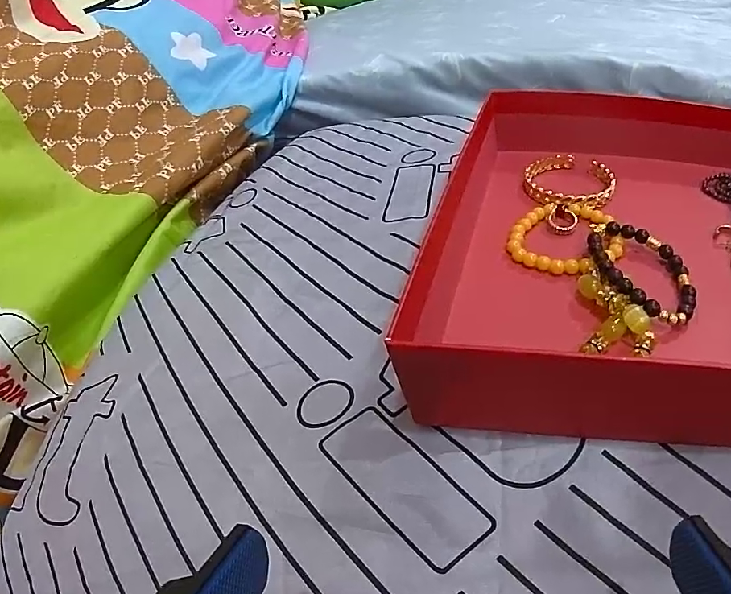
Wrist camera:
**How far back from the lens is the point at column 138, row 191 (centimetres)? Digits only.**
37.8

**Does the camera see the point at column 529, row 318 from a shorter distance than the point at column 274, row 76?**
Yes.

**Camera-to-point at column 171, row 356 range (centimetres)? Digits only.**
26.9

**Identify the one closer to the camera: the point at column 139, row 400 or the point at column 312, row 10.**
point at column 139, row 400

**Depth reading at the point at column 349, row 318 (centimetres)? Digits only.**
25.2

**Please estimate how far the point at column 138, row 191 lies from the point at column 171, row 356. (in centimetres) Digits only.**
18.2

